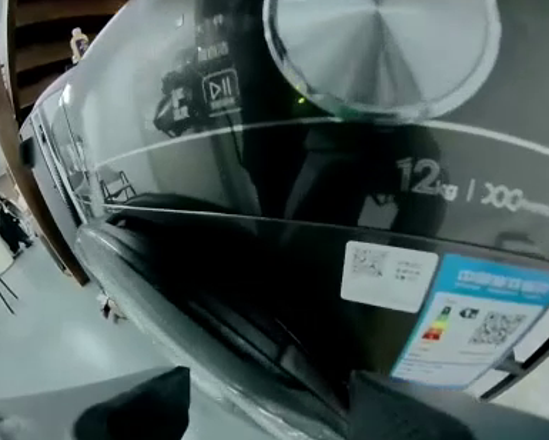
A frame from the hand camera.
**Which one is more distant from the lens: pixel <414, 285> or pixel <139, 189>?**
pixel <139, 189>

**Measure how far pixel <325, 250> and pixel <139, 189> are from each other. A rough figure will do.**
6 inches

**distance from camera to pixel <325, 250>? A rough figure will do.**
4 inches

**Is pixel <184, 175> further back in the scene than pixel <370, 193>? True or false?**
true

**is pixel <84, 155> closer than 3.7 inches to the camera
True or false?**
false

**Compute the depth of pixel <387, 203> in camera coordinates. A rough figure will do.**
3 inches

**How far is pixel <84, 155> from pixel <414, 285>? A rough figure will do.**
12 inches

